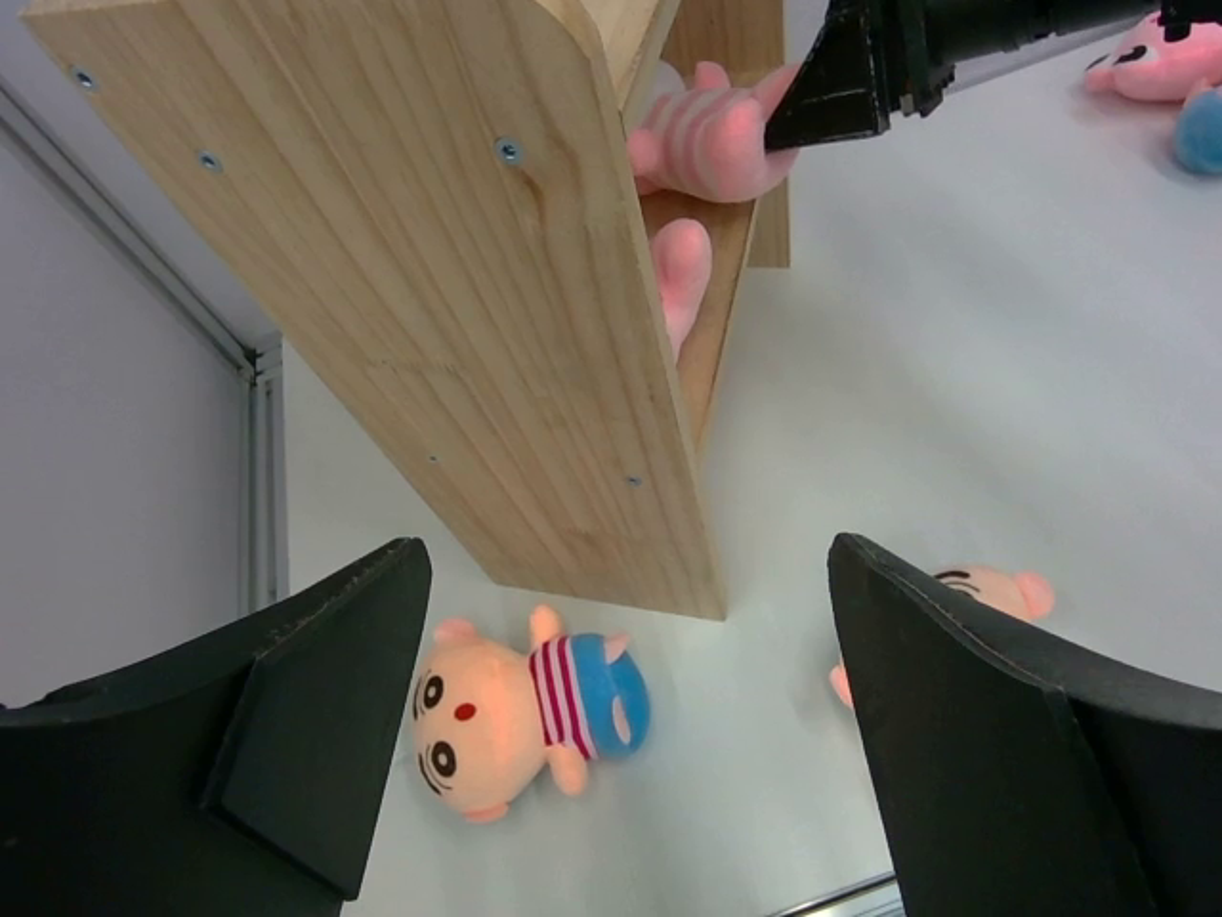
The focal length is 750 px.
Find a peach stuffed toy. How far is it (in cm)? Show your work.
Location: (499, 715)
Edges: (413, 729), (646, 694)
Size in the image = sqrt((646 - 413)^2 + (729 - 694)^2) = 236 px
Physical size: about 16.0 cm
Depth = focal length * physical size / size in the image = 750 * 16.0 / 236 = 50.8 cm
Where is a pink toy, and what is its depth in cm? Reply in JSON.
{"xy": [1024, 597], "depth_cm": 47.2}
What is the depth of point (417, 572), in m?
0.143
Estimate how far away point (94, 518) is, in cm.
58.3
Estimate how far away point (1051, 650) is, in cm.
8.6
